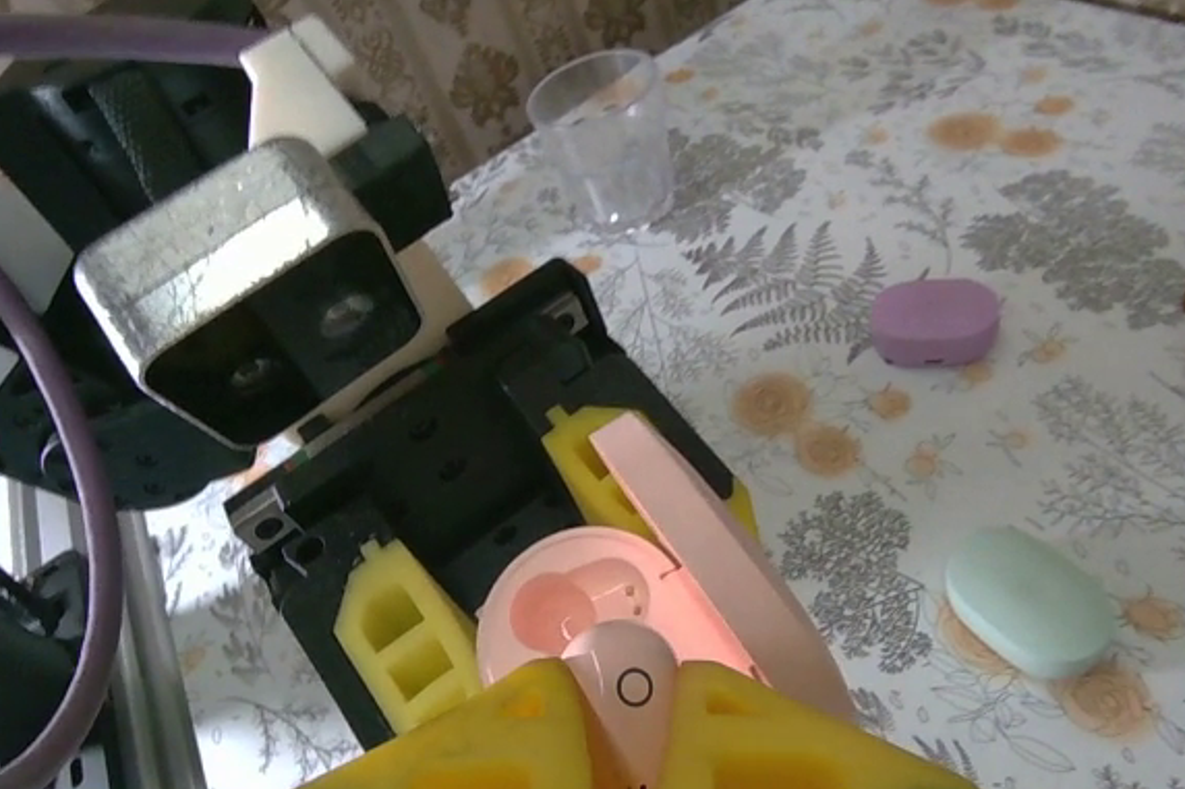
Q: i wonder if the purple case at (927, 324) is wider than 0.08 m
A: no
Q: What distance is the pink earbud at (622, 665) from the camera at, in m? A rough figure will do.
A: Roughly 0.09 m from the viewpoint.
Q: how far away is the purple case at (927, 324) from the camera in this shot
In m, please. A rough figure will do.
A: About 0.38 m.
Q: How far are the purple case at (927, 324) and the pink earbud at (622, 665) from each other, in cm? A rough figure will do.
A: That's roughly 34 cm.
